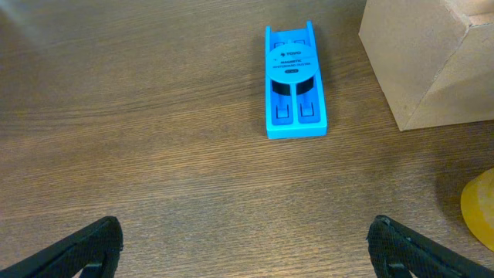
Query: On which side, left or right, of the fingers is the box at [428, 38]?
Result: right
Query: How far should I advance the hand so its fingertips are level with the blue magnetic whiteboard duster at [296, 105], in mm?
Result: 143
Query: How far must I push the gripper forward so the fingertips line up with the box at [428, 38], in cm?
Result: 10.7
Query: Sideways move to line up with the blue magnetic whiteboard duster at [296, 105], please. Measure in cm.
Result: 4.3 right
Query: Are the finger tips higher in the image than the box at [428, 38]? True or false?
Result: False.
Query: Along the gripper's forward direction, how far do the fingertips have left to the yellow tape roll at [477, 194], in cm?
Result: 6.3
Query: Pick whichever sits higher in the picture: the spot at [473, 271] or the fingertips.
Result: The fingertips.
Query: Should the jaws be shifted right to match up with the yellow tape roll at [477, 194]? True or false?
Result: True.
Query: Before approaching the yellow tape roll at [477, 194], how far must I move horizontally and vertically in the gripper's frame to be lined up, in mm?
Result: 155 right; 34 down
